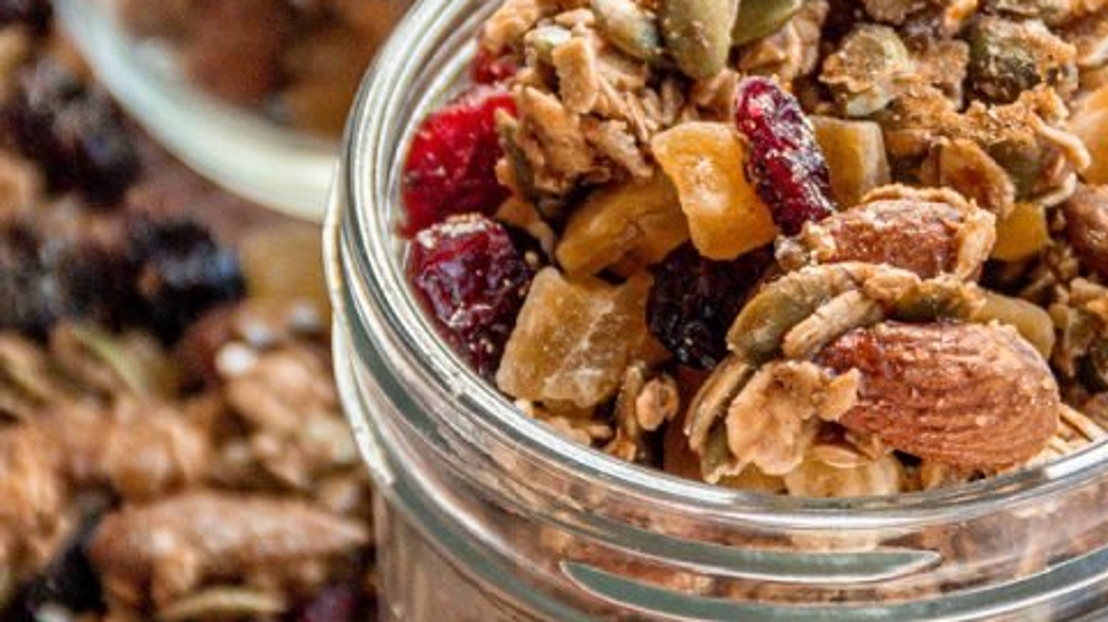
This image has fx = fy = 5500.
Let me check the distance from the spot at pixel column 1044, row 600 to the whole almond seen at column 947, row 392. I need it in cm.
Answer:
Straight line: 2.3 centimetres.
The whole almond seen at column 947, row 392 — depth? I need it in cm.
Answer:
Its depth is about 43.4 centimetres.
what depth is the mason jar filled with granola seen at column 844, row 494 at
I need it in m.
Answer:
The mason jar filled with granola seen at column 844, row 494 sits about 0.442 metres away.
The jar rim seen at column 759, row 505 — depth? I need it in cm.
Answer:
Around 43.5 centimetres.
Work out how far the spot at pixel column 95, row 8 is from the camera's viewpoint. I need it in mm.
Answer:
Depth: 574 millimetres.
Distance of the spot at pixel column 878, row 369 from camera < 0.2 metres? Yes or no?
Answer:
No.
